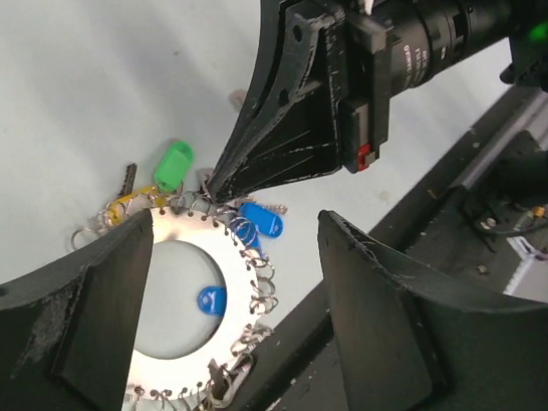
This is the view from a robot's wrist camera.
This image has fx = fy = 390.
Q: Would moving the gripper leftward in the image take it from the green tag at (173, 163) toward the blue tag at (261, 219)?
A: no
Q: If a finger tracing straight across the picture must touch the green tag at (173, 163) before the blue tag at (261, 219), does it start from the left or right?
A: left
